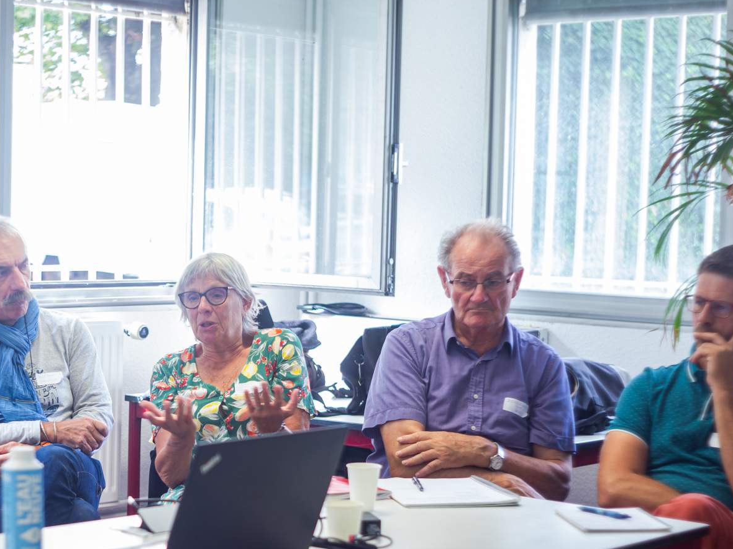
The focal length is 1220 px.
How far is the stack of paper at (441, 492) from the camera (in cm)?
265.4
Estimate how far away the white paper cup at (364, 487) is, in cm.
239.3
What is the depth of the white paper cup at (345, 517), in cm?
218.0
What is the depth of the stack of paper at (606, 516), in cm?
241.4
